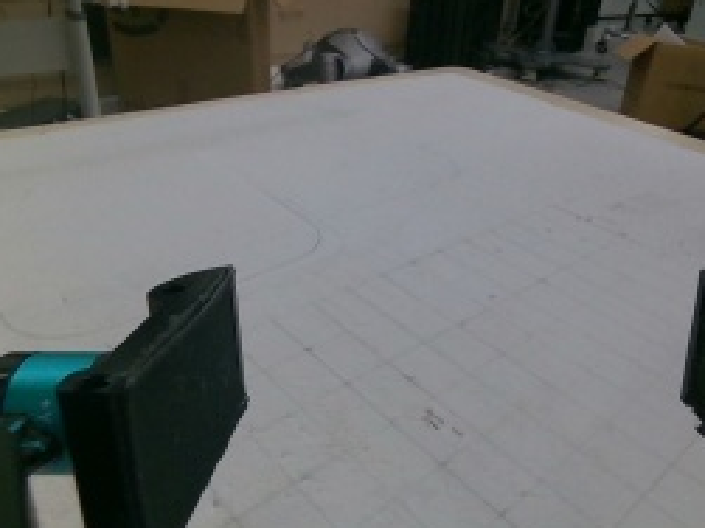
What is the distance between the camera and the spot at pixel (470, 386)? about 21.9 centimetres
Which is closer to the camera if you compare the spot at pixel (610, 273) and the spot at pixel (265, 54)? the spot at pixel (610, 273)
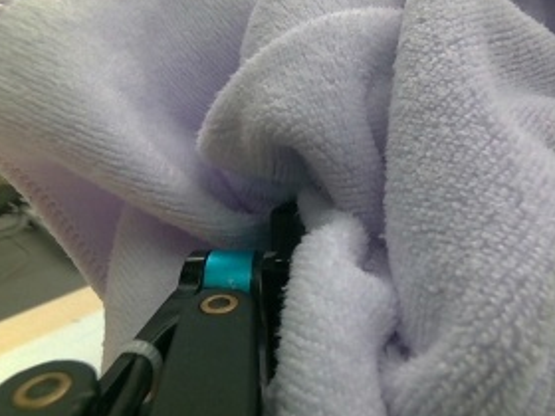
What is the distance between the camera and the spot at pixel (0, 341)? about 39.3 centimetres
Which is closer to the camera if you compare the spot at pixel (30, 264) and the spot at pixel (232, 337)? the spot at pixel (232, 337)
